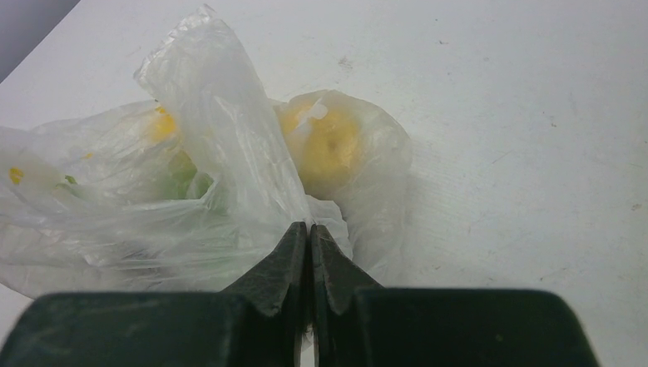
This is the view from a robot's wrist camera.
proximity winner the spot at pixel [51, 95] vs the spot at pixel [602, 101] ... spot at pixel [602, 101]
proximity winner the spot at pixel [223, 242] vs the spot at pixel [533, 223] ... spot at pixel [223, 242]
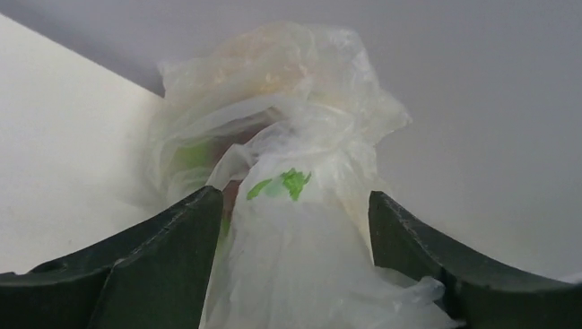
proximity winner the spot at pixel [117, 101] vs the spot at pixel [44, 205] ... spot at pixel [44, 205]
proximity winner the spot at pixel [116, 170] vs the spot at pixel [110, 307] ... spot at pixel [110, 307]
